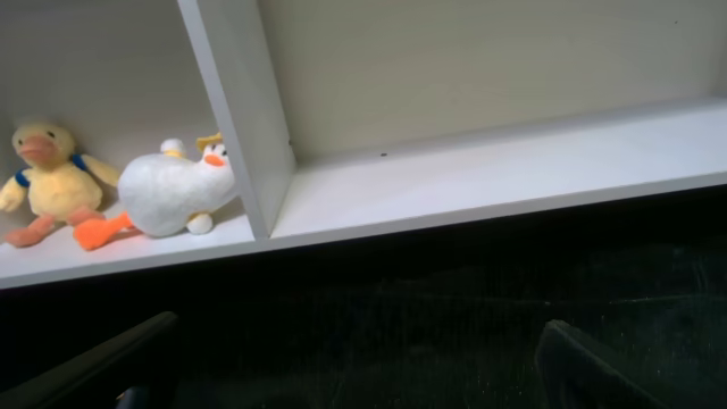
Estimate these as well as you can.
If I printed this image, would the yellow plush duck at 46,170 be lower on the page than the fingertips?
no
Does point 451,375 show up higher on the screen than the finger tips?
no
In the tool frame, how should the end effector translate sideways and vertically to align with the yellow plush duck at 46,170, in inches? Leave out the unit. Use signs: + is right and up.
-13.4, -3.0
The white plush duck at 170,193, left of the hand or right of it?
left
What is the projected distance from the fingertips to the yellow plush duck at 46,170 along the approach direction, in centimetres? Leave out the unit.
28.3
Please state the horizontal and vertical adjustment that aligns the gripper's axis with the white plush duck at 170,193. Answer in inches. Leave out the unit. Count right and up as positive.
-6.7, -2.7
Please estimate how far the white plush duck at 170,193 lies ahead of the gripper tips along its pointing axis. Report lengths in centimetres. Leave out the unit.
21.5
